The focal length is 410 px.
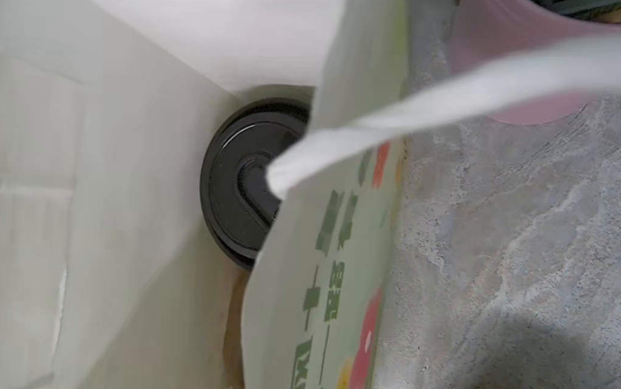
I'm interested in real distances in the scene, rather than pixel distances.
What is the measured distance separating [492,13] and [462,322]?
207mm

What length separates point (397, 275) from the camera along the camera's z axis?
0.330m

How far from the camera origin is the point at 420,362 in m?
0.323

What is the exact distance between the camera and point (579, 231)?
0.305m

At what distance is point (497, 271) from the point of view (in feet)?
1.034

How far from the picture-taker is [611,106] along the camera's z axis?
1.001 feet

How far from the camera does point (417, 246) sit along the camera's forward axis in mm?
328

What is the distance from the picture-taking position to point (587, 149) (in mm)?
307

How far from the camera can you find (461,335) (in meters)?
0.318

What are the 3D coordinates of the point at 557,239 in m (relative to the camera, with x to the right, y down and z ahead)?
(0.166, 0.030, 0.308)

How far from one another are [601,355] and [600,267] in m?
0.055

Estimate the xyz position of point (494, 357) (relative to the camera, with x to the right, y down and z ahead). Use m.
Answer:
(0.130, 0.112, 0.312)

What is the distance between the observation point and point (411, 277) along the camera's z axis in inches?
12.92

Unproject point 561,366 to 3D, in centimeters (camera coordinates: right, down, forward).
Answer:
(16.9, 11.2, 30.3)
